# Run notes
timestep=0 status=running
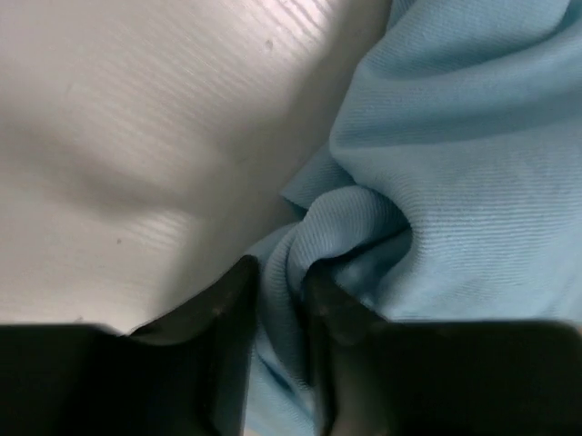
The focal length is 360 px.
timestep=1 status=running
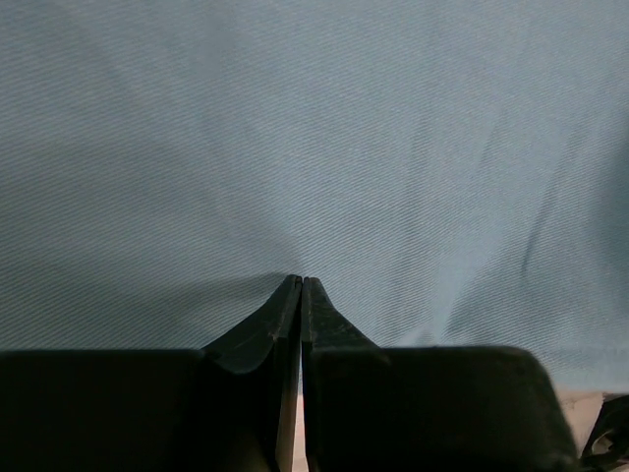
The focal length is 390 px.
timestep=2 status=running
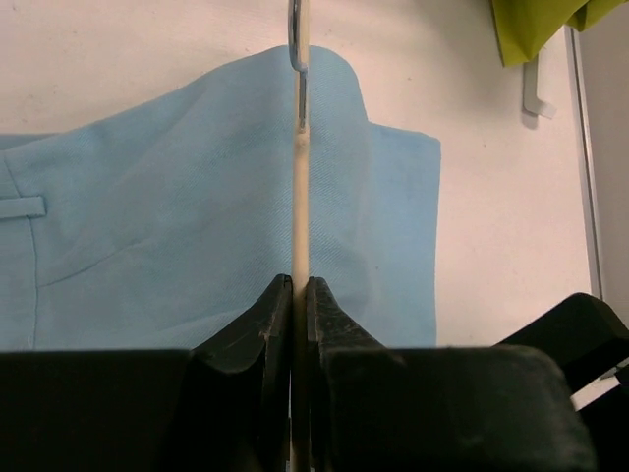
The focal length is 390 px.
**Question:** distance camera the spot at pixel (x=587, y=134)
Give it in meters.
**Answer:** 0.568

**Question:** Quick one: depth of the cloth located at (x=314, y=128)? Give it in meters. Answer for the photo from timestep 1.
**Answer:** 0.146

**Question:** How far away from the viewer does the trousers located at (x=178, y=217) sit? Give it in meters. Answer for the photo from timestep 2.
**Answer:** 0.277

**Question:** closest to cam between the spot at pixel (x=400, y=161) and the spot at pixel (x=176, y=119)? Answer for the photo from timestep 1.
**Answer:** spot at pixel (x=176, y=119)

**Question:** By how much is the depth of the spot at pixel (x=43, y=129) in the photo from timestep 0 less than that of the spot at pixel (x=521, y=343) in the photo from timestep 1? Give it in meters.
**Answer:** 0.096

